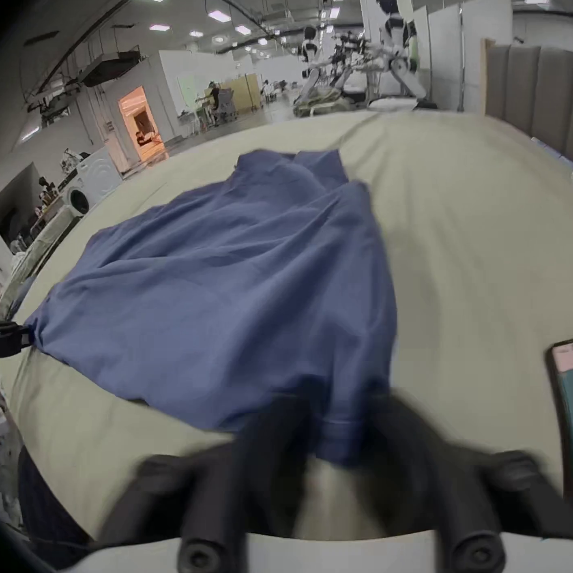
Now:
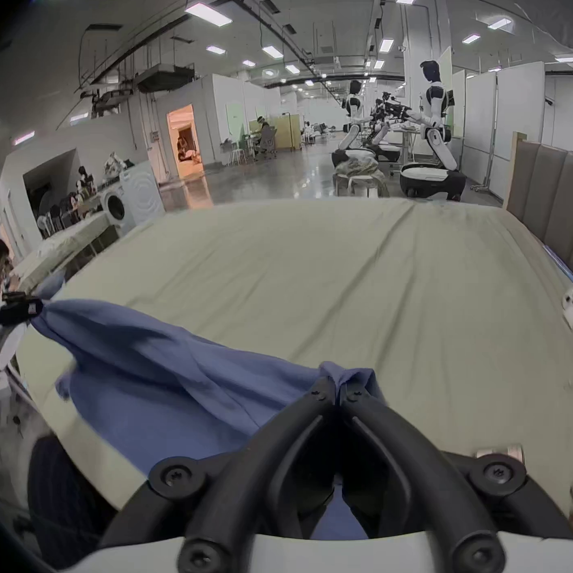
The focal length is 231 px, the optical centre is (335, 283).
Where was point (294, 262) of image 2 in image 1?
hidden
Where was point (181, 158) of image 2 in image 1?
[140, 142]
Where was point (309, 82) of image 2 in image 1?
[262, 41]
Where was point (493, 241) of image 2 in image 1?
[477, 131]
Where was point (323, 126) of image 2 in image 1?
[284, 83]
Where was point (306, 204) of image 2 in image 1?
[259, 130]
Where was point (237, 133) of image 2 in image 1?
[193, 103]
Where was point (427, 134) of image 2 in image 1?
[391, 65]
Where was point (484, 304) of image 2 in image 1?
[484, 171]
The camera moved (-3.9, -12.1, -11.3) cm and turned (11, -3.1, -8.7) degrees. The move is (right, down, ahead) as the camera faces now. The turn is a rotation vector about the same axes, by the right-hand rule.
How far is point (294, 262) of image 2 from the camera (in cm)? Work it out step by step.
In image 1: hidden, so can't triangulate
Estimated depth ≈ 55.5 cm
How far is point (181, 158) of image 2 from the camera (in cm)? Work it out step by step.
In image 1: (140, 142)
Lens distortion: too large to triangulate
Estimated depth ≈ 606.9 cm
